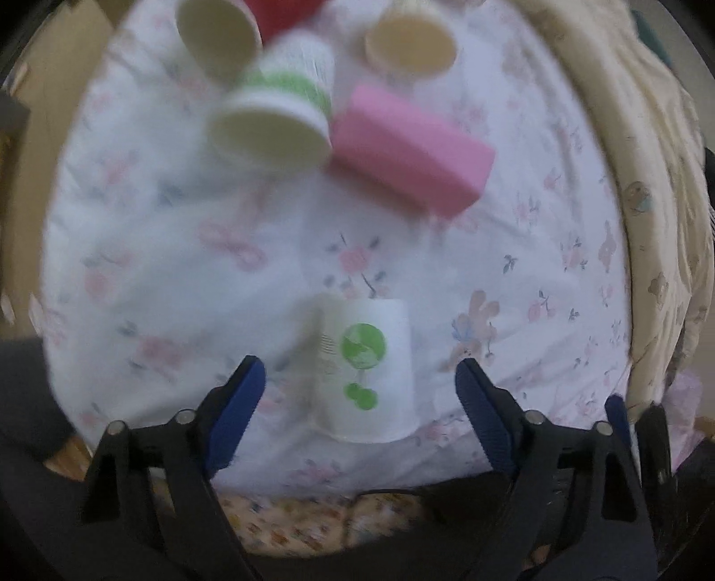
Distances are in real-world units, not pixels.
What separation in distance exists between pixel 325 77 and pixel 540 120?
0.26m

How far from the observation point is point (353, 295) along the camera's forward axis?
19.5 cm

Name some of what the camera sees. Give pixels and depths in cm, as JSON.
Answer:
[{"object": "green round logo", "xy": [363, 344], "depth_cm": 14.7}, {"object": "floral bed sheet", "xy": [179, 268], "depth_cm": 15.6}, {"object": "green-banded paper cup", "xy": [277, 112], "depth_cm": 10.7}, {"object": "pink angular cup", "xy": [411, 148], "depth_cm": 14.2}]

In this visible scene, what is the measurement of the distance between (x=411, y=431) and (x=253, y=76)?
220mm

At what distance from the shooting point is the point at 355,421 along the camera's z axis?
0.457 feet

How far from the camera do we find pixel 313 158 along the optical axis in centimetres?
14.8

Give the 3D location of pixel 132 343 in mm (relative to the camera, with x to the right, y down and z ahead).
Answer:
(-161, 40, 143)

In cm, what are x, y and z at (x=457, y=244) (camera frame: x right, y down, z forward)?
(8.0, -3.5, 21.3)

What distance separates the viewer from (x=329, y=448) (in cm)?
18.9

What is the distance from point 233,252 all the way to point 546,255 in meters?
0.29

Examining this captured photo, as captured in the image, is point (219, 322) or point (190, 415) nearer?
point (190, 415)

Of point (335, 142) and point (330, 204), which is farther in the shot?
point (330, 204)

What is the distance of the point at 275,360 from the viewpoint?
7.13 inches

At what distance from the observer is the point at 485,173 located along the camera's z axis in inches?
5.84

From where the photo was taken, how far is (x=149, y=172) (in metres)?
0.14

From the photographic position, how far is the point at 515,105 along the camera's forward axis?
21.8 cm

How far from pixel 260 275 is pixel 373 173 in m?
0.10

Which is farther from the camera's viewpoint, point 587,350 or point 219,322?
point 587,350
